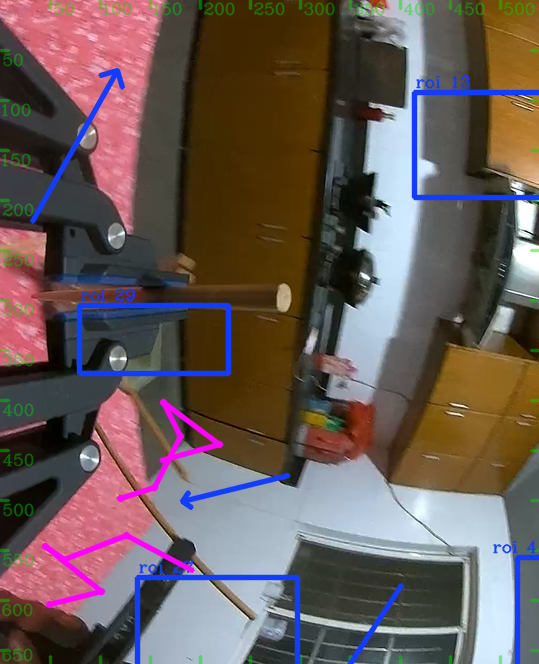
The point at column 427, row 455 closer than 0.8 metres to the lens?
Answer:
no
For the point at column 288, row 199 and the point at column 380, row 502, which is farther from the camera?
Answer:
the point at column 380, row 502
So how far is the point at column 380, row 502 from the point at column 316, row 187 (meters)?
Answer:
roughly 1.96 metres
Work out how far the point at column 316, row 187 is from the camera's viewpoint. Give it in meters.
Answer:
roughly 1.23 metres
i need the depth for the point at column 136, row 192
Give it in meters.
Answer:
roughly 1.20 metres
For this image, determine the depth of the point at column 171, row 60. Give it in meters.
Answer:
roughly 1.04 metres
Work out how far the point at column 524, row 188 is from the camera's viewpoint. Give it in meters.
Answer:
roughly 1.19 metres
